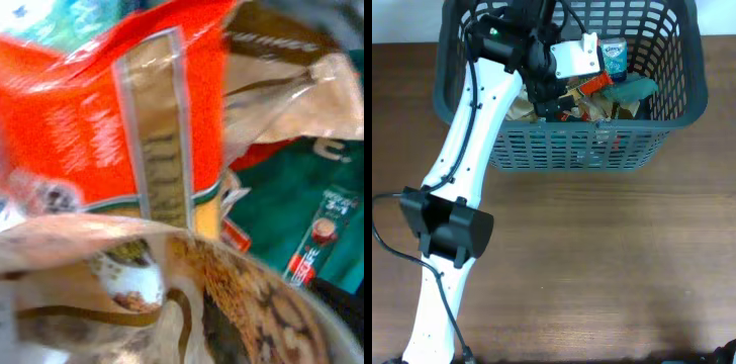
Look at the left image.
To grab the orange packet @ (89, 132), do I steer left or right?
I'd say left.
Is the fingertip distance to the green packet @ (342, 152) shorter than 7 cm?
No.
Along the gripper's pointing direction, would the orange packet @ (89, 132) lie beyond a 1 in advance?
Yes.
